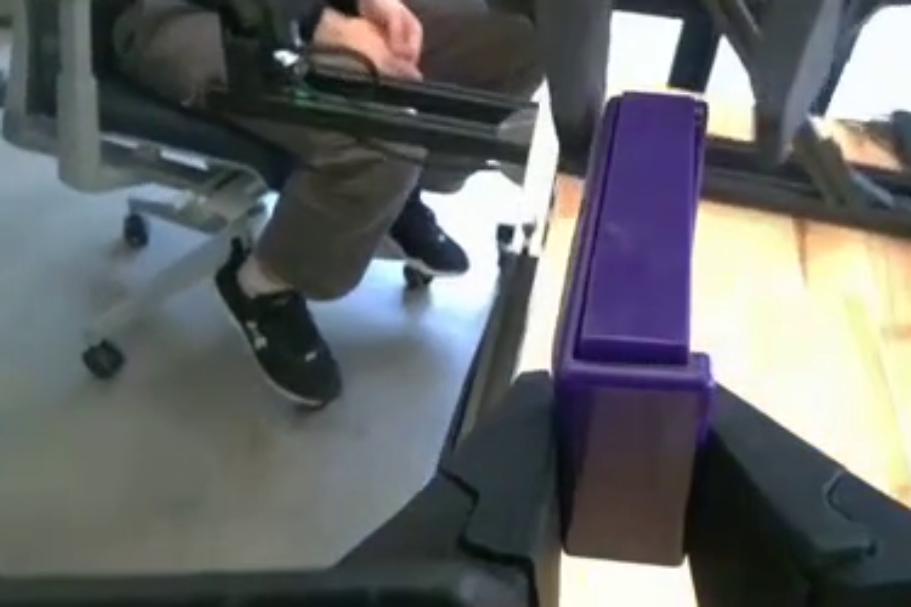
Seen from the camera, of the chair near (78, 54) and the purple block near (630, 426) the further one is the chair.
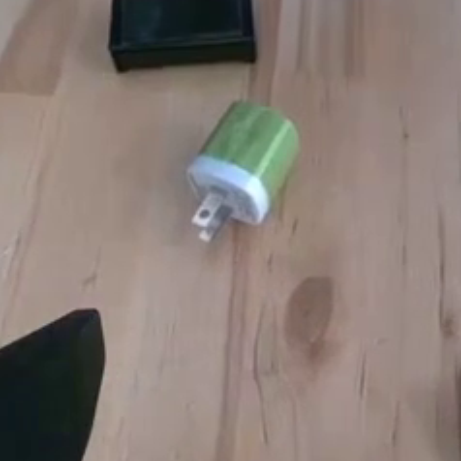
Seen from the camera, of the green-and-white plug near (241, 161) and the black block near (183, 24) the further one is the black block.
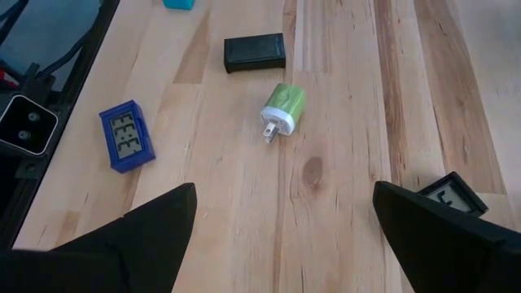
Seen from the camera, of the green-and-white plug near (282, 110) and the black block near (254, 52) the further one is the black block.
